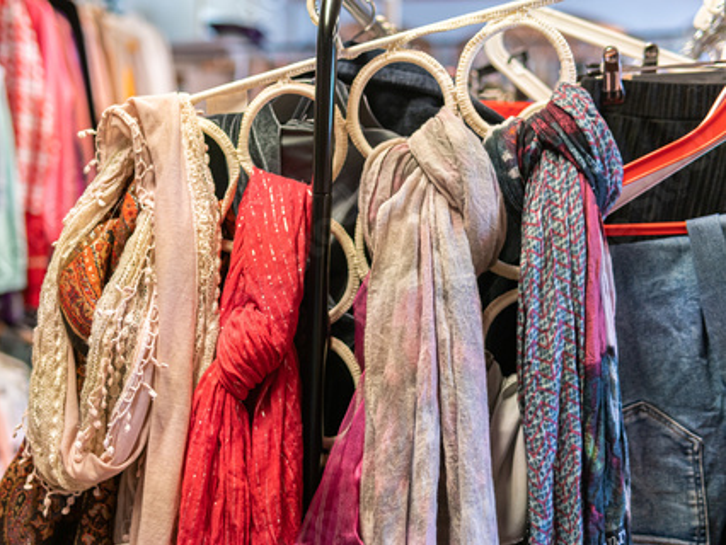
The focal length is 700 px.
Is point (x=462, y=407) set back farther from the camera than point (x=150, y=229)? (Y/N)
N
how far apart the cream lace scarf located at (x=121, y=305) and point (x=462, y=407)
roughly 11.7in
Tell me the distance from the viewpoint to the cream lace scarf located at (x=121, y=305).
roughly 23.8in
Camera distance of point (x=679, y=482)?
roughly 23.1in
